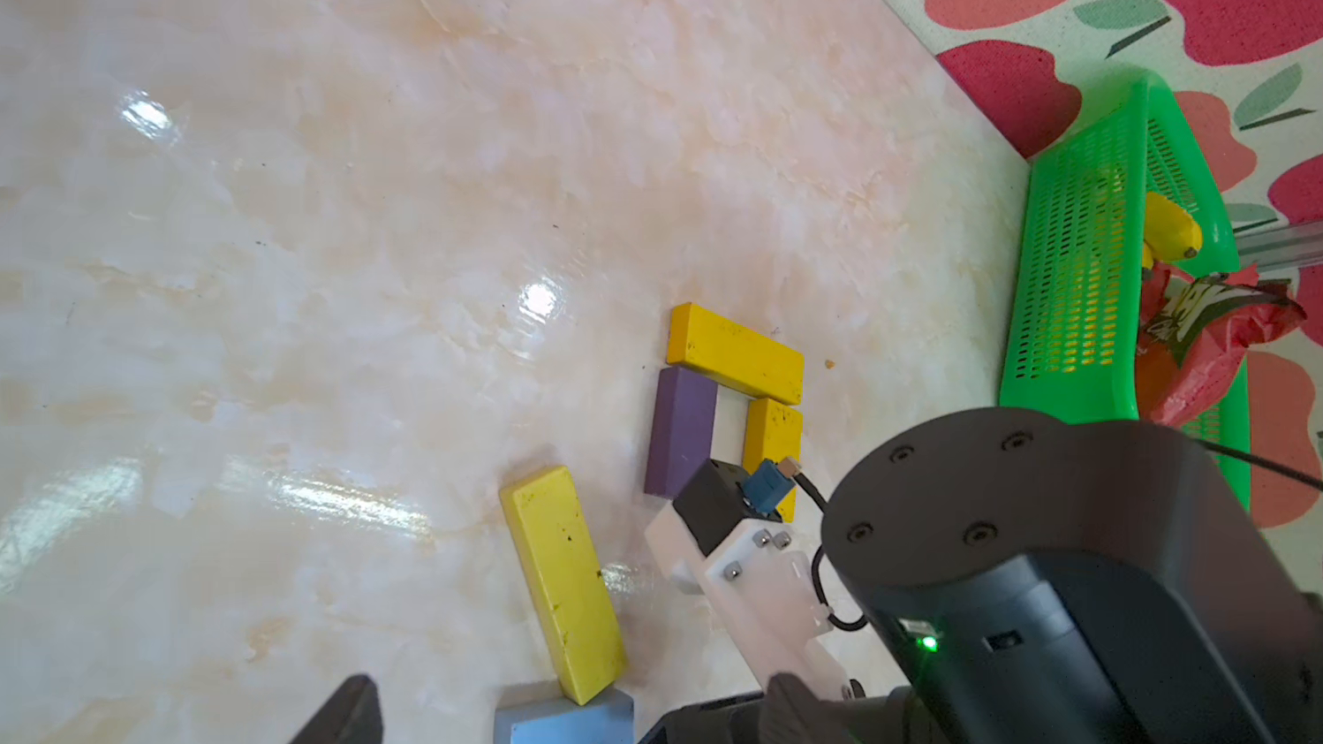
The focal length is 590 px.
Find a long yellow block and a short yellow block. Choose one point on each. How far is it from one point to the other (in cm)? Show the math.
Long yellow block: pixel (543, 506), depth ≈ 24.6 cm
Short yellow block: pixel (773, 422), depth ≈ 32.9 cm
Difference in the image plane ≈ 12.5 cm
Depth difference = 32.9 - 24.6 = 8.3 cm
Distance = sqrt(difference in the image plane^2 + depth difference^2) = sqrt(12.5^2 + 8.3^2) = 15.0 cm
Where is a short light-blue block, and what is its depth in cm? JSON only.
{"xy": [561, 742], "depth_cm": 23.6}
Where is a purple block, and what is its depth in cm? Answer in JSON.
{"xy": [684, 414], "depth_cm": 29.4}
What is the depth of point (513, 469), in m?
0.256
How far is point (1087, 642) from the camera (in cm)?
11.4
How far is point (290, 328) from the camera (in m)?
0.215
